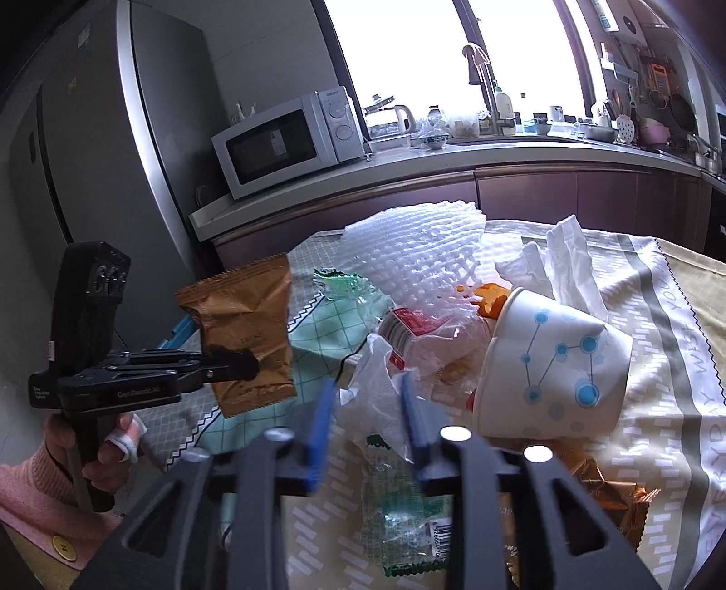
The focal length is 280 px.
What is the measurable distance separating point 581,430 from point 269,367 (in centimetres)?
19.7

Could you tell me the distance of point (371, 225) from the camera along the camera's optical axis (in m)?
0.207

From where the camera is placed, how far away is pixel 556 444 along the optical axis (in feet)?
0.358

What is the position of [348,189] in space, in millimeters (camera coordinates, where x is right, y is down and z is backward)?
(-39, -301, -622)

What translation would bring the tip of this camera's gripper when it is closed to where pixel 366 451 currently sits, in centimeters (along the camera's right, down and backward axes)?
(0.0, 3.7, -0.7)

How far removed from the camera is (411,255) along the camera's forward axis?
0.570 feet

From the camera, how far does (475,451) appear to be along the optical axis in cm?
6.9

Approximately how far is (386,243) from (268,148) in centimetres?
76.6

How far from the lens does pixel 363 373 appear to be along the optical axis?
0.131 metres

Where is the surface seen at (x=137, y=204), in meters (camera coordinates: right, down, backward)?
(-0.595, -0.288, -0.504)

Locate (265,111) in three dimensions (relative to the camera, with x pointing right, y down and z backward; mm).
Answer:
(-300, -611, -638)

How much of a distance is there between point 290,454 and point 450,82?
1.474m

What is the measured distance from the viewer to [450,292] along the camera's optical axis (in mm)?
158

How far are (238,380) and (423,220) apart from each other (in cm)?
17.4

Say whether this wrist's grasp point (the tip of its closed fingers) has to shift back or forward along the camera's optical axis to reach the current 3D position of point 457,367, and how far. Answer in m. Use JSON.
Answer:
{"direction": "forward", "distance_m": 0.055}

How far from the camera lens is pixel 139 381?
0.106 metres

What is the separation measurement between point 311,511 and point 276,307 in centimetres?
13.6

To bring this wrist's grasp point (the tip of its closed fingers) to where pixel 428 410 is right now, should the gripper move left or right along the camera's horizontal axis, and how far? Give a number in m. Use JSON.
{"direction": "right", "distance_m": 0.021}

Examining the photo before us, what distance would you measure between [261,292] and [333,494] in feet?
0.458

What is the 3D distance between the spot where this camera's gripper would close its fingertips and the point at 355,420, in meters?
0.021

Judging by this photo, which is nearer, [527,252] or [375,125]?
[527,252]

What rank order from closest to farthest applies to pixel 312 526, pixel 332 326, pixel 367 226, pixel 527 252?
1. pixel 312 526
2. pixel 527 252
3. pixel 367 226
4. pixel 332 326

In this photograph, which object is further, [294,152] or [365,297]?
[294,152]

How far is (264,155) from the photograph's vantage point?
28.62 inches

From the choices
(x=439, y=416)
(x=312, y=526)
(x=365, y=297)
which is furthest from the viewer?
(x=365, y=297)

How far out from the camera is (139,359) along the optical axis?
16.1cm

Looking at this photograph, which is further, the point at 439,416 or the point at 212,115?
the point at 212,115
